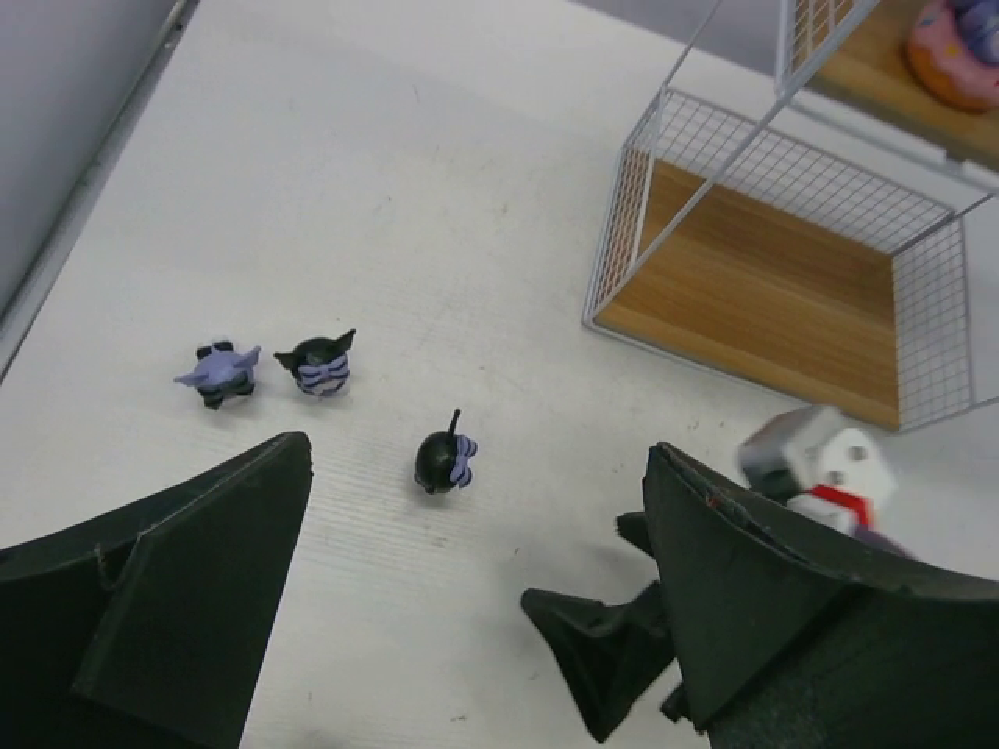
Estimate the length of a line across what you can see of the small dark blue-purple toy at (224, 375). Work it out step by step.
True span ≈ 3.7 cm
Edges: (192, 370), (254, 380)
Apparent span = √((254 - 192)² + (380 - 370)²) = 63 px
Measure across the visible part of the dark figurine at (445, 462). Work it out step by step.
True span ≈ 4.2 cm
Edges: (420, 486), (470, 439)
Apparent span = √((470 - 420)² + (486 - 439)²) = 69 px
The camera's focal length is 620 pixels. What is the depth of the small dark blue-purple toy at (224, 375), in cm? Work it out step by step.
Depth = focal length × true span / apparent span = 620 × 3.7 / 63 = 36.4 cm
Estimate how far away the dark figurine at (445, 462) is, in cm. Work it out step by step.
Depth = focal length × true span / apparent span = 620 × 4.2 / 69 = 37.7 cm
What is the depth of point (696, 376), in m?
0.502
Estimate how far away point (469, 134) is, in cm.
52.6
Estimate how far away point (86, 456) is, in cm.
36.8
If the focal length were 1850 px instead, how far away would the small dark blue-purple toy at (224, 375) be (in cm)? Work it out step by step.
Depth = focal length × true span / apparent span = 1850 × 3.7 / 63 = 108.7 cm
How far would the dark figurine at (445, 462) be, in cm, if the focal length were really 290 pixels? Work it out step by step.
Depth = focal length × true span / apparent span = 290 × 4.2 / 69 = 17.7 cm
